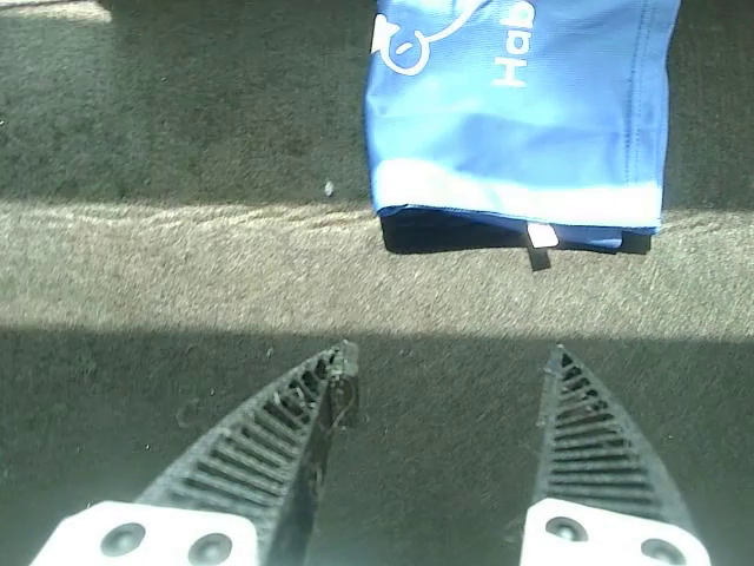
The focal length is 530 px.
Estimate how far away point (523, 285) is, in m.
0.331
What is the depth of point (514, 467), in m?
0.318
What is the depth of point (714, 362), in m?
0.343
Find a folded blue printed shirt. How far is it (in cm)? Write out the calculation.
Location: (518, 117)
Endpoints: (364, 126), (667, 126)
Span in the image = 667 - 364 = 303 px
True span ≈ 18.7 cm
Distance from the camera = focal length · true span / span in the image = 530 · 18.7 / 303 = 32.7 cm
